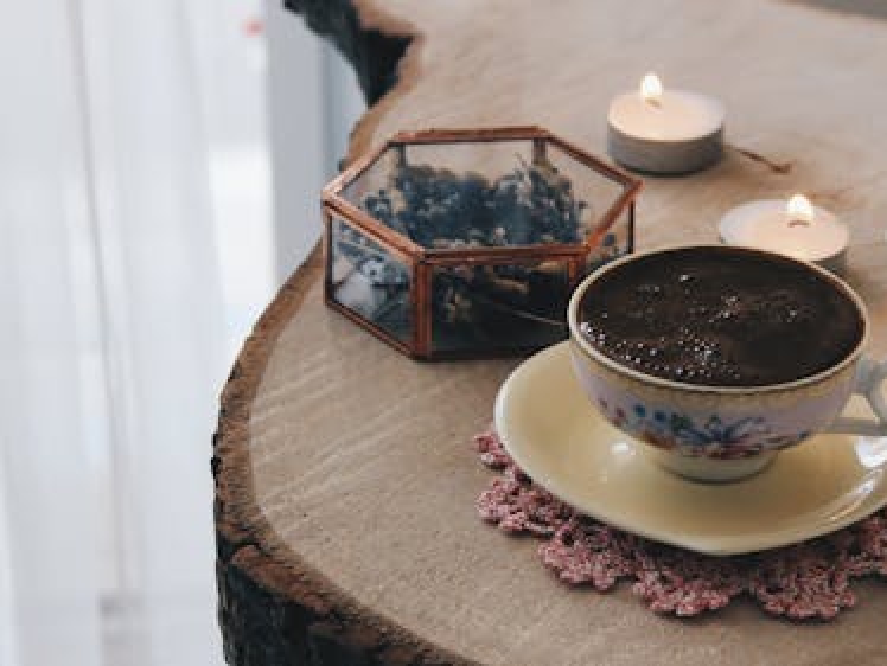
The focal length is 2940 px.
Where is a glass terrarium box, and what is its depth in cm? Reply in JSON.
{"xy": [470, 238], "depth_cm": 85.0}
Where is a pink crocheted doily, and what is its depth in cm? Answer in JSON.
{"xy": [750, 574], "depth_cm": 75.1}
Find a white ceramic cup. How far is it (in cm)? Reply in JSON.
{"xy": [748, 413], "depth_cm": 73.8}
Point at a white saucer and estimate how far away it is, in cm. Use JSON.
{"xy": [684, 503], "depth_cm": 76.9}
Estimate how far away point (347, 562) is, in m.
0.75
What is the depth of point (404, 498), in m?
0.78
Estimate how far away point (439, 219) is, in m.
0.85
